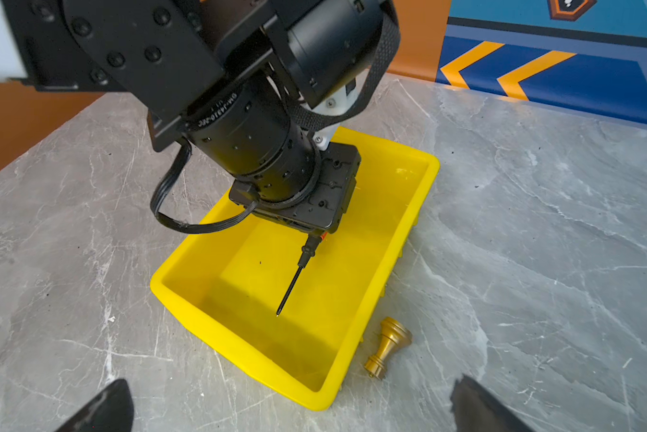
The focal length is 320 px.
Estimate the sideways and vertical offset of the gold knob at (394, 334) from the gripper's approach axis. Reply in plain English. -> Aligning the claw with the gold knob at (394, 334) in the end effector's frame takes 8.9cm to the right and 12.5cm down.
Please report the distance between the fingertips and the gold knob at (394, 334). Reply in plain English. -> Distance from the claw tips to the gold knob at (394, 334) is estimated at 20.6cm.
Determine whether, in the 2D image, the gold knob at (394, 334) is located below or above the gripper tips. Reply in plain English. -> In the 2D image, the gold knob at (394, 334) is above the gripper tips.
